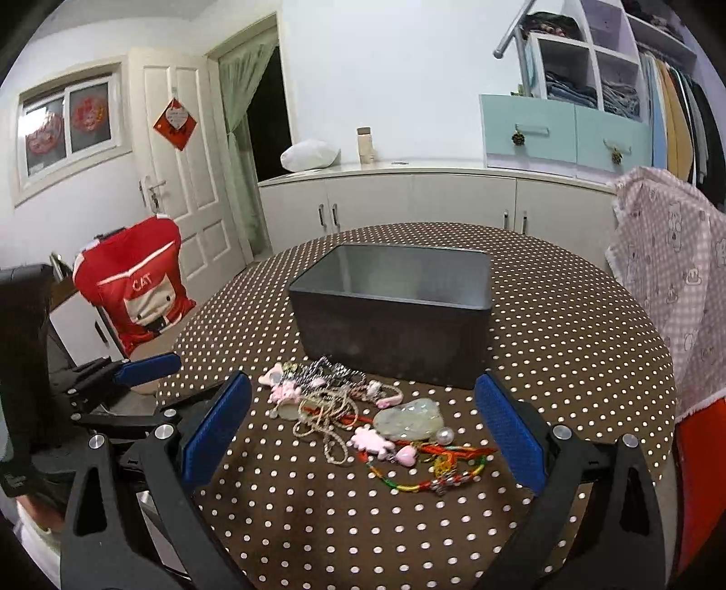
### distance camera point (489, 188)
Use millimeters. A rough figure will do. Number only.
842

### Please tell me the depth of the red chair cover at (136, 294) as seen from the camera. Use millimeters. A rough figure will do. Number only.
718

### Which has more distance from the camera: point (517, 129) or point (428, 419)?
point (517, 129)

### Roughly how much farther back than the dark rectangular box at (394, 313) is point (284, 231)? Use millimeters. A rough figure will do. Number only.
1139

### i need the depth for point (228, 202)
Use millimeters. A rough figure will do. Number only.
2053

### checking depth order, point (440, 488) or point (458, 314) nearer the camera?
point (440, 488)

